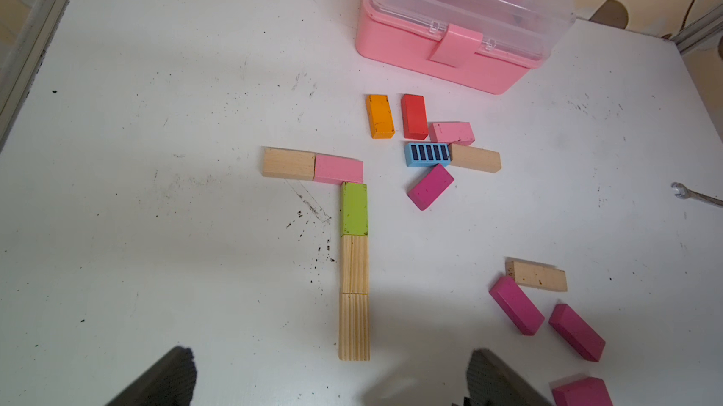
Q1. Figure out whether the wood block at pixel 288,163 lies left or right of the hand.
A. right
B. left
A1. B. left

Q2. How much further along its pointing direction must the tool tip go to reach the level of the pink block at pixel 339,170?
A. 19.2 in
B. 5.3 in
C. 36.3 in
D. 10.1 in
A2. D. 10.1 in

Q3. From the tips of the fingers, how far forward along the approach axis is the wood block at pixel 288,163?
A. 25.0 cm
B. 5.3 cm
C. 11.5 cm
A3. A. 25.0 cm

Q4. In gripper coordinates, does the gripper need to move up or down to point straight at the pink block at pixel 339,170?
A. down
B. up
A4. A. down

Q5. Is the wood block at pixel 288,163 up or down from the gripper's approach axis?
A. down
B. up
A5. A. down

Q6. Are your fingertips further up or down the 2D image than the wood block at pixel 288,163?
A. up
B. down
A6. B. down

